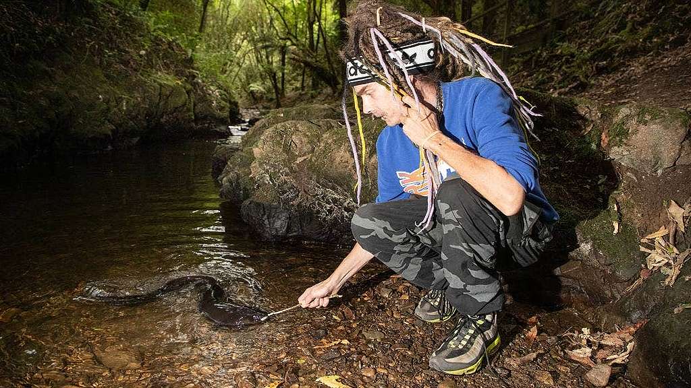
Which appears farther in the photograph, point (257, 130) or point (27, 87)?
point (27, 87)

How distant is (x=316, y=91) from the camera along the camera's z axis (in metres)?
20.9

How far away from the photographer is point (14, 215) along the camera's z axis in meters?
4.64

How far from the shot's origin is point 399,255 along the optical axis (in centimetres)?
248

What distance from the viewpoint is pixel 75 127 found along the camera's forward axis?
872cm

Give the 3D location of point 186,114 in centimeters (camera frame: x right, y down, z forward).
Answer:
(-458, -229, 1245)

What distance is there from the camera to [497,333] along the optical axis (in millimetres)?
2166

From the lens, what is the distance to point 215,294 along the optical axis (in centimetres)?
290

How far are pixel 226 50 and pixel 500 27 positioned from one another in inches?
451

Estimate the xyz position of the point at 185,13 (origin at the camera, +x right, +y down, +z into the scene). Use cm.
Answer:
(-669, -753, 1802)

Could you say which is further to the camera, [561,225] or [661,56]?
[661,56]

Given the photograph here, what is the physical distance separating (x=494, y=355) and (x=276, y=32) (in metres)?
19.1

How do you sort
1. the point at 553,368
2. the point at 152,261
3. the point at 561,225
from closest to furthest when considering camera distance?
the point at 553,368
the point at 561,225
the point at 152,261

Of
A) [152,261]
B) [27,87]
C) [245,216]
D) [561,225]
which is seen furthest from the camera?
[27,87]

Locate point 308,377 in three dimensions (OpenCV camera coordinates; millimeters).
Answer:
(-176, 880, 2066)

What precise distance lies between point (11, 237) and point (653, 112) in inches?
214

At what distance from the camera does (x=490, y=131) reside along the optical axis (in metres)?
1.84

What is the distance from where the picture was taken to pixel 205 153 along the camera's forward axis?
394 inches

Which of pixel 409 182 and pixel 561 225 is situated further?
pixel 561 225

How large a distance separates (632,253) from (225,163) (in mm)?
5900

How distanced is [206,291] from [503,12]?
13.4m

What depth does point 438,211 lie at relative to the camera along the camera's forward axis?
7.13 ft

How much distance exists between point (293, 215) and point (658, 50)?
6.86 m
